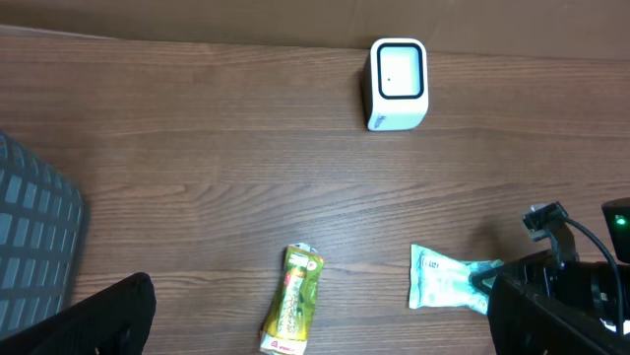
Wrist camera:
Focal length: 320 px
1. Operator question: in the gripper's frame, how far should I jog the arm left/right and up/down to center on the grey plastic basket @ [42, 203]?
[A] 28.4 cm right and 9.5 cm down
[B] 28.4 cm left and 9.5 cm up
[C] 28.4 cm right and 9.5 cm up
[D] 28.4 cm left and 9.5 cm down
[D]
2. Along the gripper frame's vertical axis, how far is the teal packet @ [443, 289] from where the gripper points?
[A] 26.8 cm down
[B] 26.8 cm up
[A]
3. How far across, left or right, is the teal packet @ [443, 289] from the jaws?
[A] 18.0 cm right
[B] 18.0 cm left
[A]
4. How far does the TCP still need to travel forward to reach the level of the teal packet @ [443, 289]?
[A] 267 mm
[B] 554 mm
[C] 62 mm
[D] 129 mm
[A]
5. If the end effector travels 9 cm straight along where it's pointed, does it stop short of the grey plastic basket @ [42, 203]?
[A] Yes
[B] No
[A]
